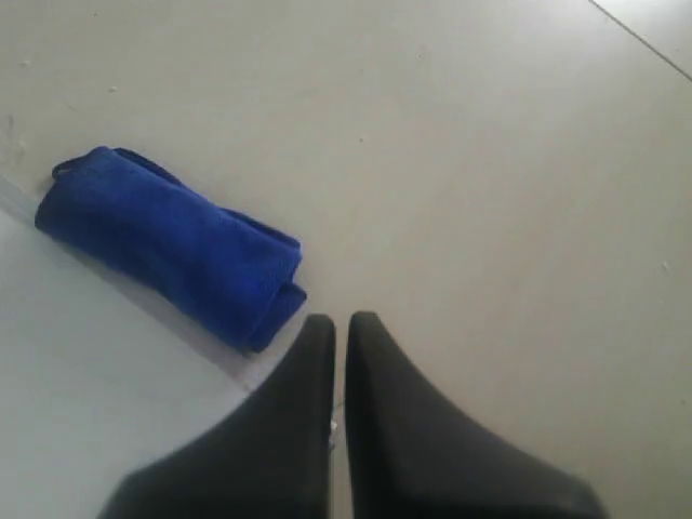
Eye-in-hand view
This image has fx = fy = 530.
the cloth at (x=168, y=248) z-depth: 311 millimeters
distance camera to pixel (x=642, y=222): 452 millimeters
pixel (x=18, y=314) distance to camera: 311 millimeters
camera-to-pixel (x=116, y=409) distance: 308 millimeters
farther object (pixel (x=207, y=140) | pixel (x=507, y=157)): pixel (x=507, y=157)
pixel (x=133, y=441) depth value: 305 millimeters
